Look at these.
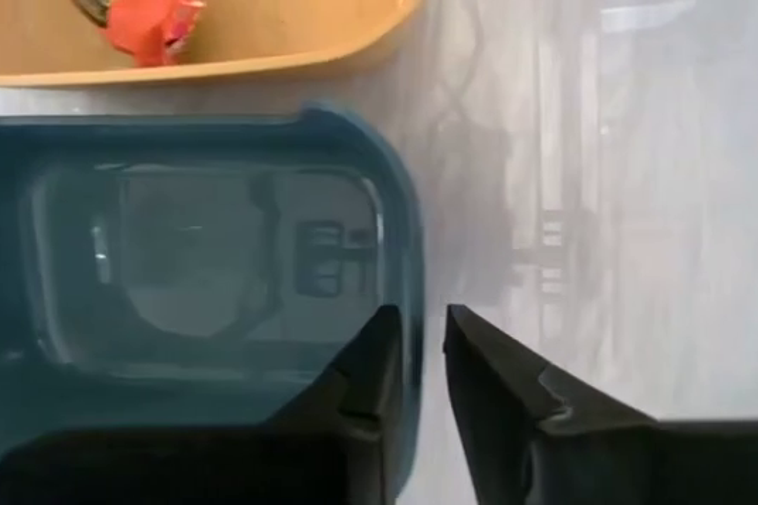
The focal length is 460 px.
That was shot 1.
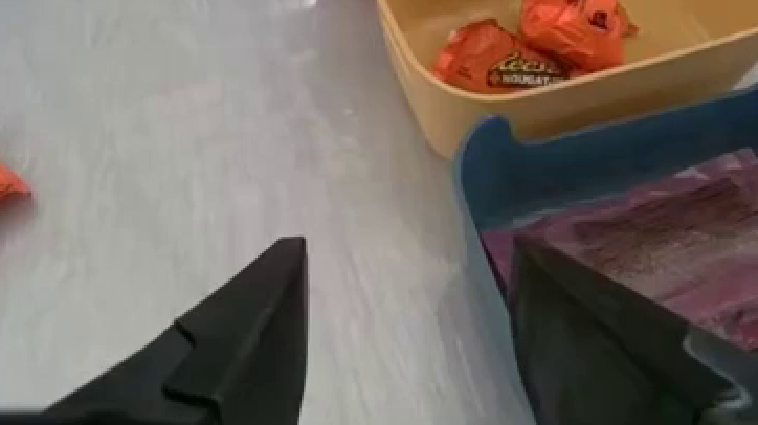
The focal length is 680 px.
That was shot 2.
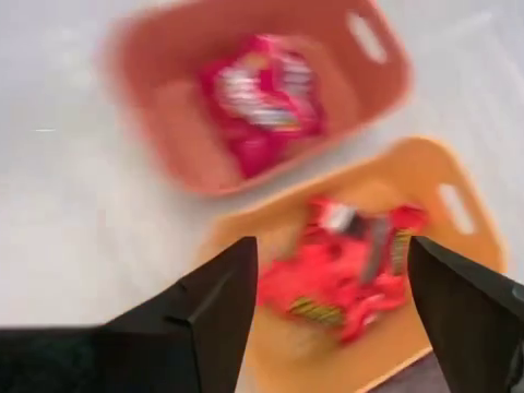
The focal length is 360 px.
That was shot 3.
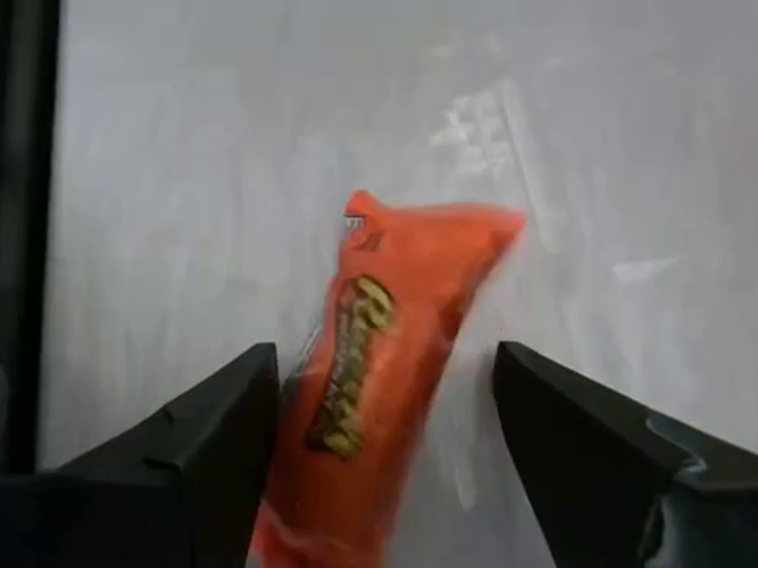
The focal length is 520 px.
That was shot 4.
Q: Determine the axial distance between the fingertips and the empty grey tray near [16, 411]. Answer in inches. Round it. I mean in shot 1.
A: 1 inch
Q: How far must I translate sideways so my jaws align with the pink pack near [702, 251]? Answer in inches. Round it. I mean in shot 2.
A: 4 inches right
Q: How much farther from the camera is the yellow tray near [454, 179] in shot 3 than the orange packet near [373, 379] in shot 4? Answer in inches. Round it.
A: 5 inches
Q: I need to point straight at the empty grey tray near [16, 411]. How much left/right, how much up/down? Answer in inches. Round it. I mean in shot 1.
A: 5 inches left, then 2 inches down
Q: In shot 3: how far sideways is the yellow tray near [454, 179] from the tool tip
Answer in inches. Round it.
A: 3 inches right
